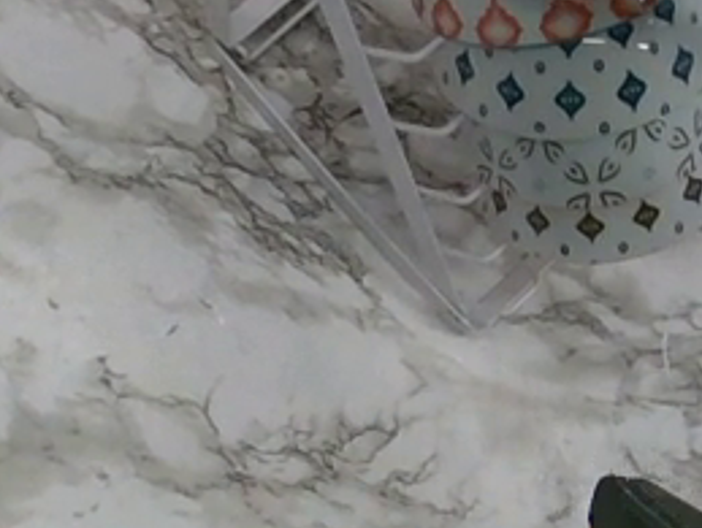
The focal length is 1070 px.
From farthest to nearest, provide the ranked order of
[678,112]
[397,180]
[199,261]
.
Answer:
[199,261]
[397,180]
[678,112]

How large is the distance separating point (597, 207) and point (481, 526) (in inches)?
7.34

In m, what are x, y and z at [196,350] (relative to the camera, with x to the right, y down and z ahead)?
(-0.073, 0.041, 0.500)

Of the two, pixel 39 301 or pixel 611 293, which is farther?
pixel 611 293

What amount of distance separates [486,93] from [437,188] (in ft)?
0.463

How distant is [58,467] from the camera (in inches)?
18.61

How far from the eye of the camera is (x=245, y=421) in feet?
1.643

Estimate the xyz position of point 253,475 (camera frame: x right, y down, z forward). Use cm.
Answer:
(-4.7, 10.1, 49.8)

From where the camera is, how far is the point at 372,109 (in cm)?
43.6

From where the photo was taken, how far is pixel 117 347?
48.9 cm

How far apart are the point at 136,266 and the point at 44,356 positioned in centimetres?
5.9

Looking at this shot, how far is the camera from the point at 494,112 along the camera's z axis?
0.412 m

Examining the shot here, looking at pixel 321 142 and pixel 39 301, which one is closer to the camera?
pixel 39 301

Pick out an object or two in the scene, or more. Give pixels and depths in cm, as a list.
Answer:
- blue-patterned bowl [594, 125]: 40.0 cm
- marble table [269, 461]: 50.1 cm

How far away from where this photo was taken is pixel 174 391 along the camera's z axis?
0.494 meters

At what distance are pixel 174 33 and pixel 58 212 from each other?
0.342 ft

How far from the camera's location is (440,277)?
0.508 metres

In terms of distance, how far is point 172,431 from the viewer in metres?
0.490
